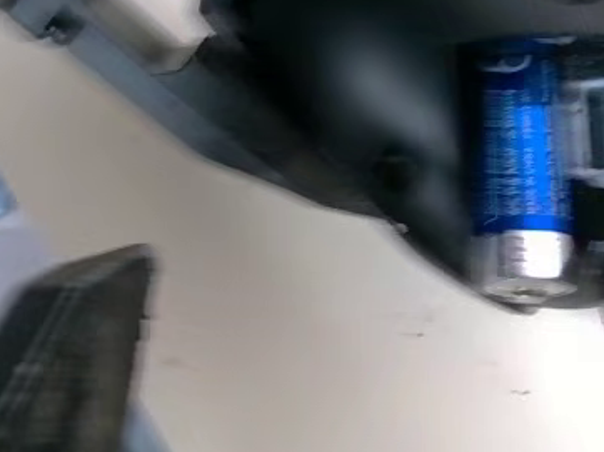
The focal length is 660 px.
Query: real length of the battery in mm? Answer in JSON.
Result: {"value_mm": 45}
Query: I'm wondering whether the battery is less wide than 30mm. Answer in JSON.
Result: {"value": true}
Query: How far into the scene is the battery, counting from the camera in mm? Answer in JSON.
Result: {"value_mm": 107}
